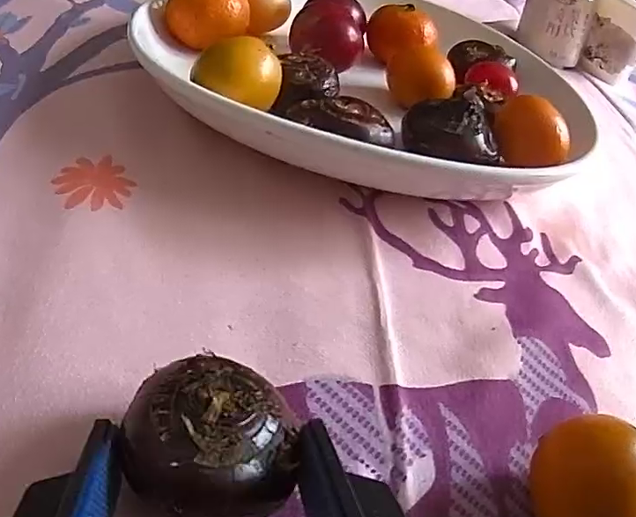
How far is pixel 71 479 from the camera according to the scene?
0.284 ft

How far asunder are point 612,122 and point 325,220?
0.980ft

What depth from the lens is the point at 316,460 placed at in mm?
103

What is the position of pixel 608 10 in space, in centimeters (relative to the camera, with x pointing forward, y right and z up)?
(40.8, 27.7, 22.6)

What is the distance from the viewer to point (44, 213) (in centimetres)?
18.0

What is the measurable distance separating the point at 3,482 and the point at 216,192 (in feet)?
0.433

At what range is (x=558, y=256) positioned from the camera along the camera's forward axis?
0.225 meters

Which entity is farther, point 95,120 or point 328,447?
point 95,120

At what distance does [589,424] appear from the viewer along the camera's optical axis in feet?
0.426

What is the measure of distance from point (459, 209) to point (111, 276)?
0.146 m

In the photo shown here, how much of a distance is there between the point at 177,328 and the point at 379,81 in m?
0.204

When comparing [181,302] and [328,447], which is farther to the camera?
[181,302]

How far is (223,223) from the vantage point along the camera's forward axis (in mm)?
195

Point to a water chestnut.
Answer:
[211, 449]

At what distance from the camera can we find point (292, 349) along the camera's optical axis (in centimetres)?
16.2

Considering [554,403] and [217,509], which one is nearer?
[217,509]

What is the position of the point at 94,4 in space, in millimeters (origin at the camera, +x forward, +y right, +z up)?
(343, -154, 191)

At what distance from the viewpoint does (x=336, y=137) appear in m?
0.181
